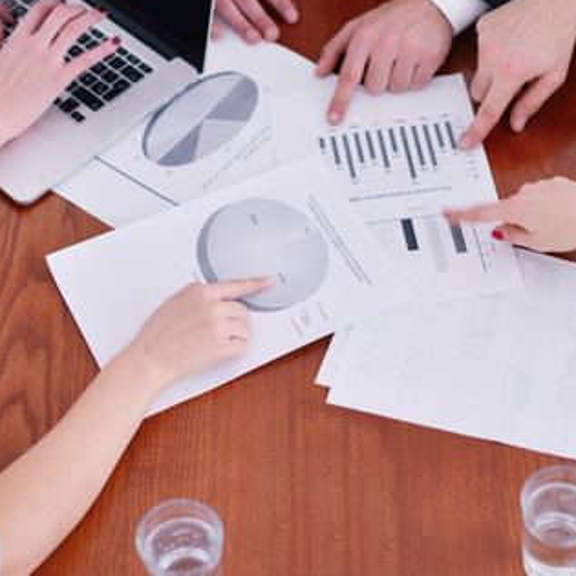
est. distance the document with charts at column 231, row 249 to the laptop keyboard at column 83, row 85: 1 ft
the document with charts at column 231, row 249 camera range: 5 ft
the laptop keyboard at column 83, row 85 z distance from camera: 5 ft
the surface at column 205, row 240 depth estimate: 5 ft
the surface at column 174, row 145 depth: 5 ft
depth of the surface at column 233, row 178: 5 ft
